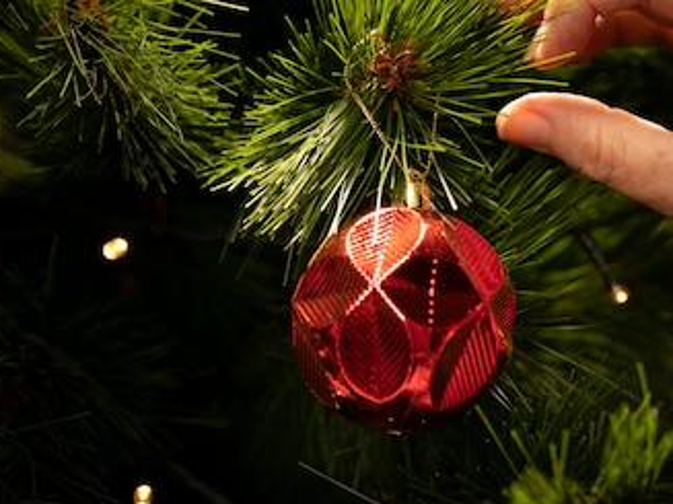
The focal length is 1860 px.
Q1. Which of the two, the spot at pixel (13, 439) or the red ornament ball located at (402, 319), is further from the camera?
A1. the spot at pixel (13, 439)

Q2. Camera distance of the spot at pixel (575, 11)? A rough figure will do.
A2. about 25 in

Q3. What distance separates the spot at pixel (315, 165) from the red ornament ball located at (402, 319)? A rough figure will do.
A3. about 2 in

Q4. Where along the depth axis is the spot at pixel (608, 157), counting from the camera? A rough figure will do.
A4. about 26 in

Q5. Is the spot at pixel (315, 165) less than 12 in from the camera? Reply YES or NO.
A5. NO

